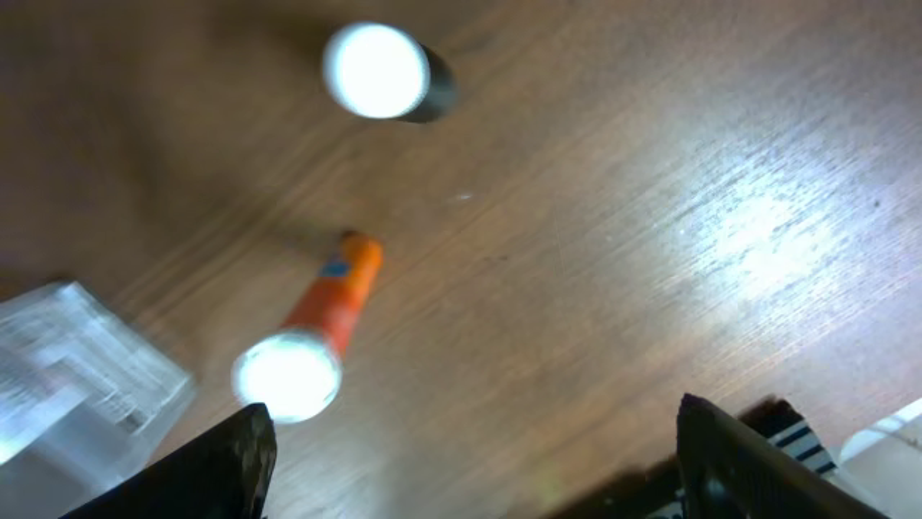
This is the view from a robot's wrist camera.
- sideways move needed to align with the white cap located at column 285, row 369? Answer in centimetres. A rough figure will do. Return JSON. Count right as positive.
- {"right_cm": -6}
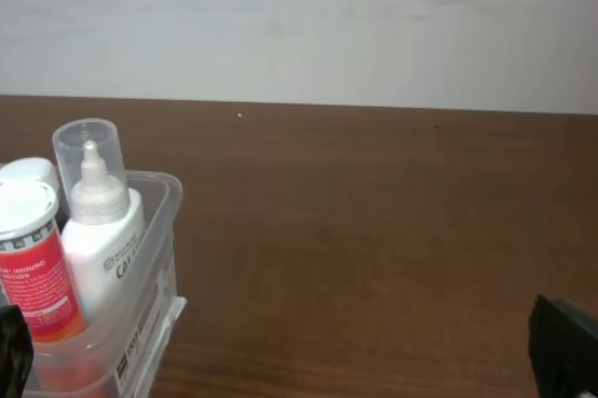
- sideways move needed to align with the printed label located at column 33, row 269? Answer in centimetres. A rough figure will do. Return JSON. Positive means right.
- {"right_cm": -9}
